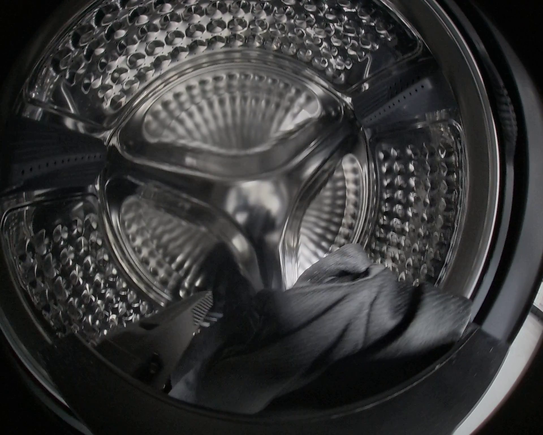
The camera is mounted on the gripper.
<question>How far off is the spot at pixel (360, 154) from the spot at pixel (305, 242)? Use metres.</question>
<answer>About 0.211 m apart.</answer>
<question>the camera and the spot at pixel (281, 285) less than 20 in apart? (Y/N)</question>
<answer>Y</answer>
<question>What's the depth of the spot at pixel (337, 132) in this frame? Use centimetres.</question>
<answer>22.7 cm.</answer>
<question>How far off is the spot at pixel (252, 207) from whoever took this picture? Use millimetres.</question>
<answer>Looks like 199 mm.</answer>
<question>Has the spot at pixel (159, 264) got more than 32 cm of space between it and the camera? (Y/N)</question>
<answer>N</answer>
